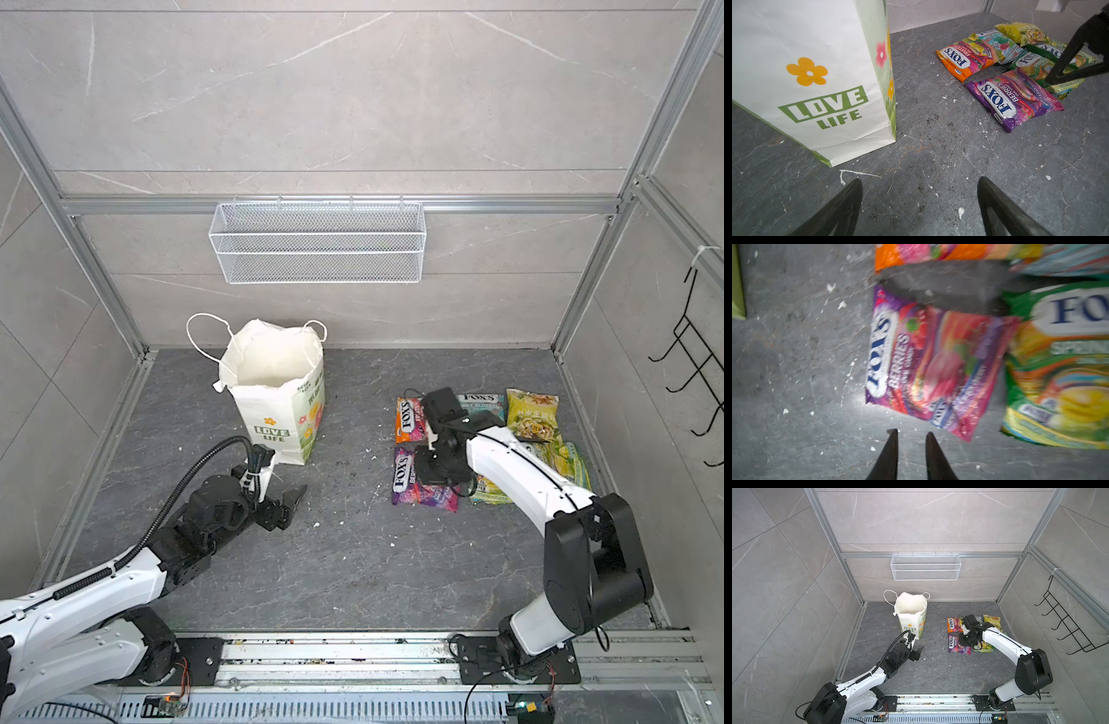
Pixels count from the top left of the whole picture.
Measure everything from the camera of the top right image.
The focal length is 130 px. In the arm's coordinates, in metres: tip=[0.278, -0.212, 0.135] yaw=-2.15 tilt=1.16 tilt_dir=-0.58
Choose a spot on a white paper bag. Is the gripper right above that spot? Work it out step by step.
White paper bag: pixel (813, 81)
Going straight down, the gripper lands at: (918, 208)
Offset right in the image: about -0.092 m
Offset up in the image: about 0.071 m
Image right, in the arm's axes = (cos(yaw), sin(yaw)) = (cos(-2.15), sin(-2.15)) = (-0.547, -0.837)
Image up, in the arm's axes = (-sin(yaw), cos(yaw)) = (0.837, -0.547)
Move = offset right * image right + offset up * image up = -0.092 * (-0.547, -0.837) + 0.071 * (0.837, -0.547) = (0.110, 0.038) m
Target = tip + move = (0.278, -0.212) + (0.110, 0.038) = (0.388, -0.174) m
Length of the move = sqrt(0.110^2 + 0.038^2) = 0.116 m
Lined up (within 0.02 m)? 0.116 >= 0.02, so no
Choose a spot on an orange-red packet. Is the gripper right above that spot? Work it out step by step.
Orange-red packet: pixel (962, 59)
Going straight down, the gripper lands at: (918, 208)
Offset right in the image: about 0.116 m
Offset up in the image: about 0.304 m
Image right, in the arm's axes = (cos(yaw), sin(yaw)) = (cos(-2.15), sin(-2.15)) = (-0.547, -0.837)
Image up, in the arm's axes = (-sin(yaw), cos(yaw)) = (0.837, -0.547)
Move = offset right * image right + offset up * image up = 0.116 * (-0.547, -0.837) + 0.304 * (0.837, -0.547) = (0.191, -0.263) m
Target = tip + move = (0.278, -0.212) + (0.191, -0.263) = (0.469, -0.475) m
Length of the move = sqrt(0.191^2 + (-0.263)^2) = 0.325 m
Lined up (within 0.02 m)? 0.325 >= 0.02, so no
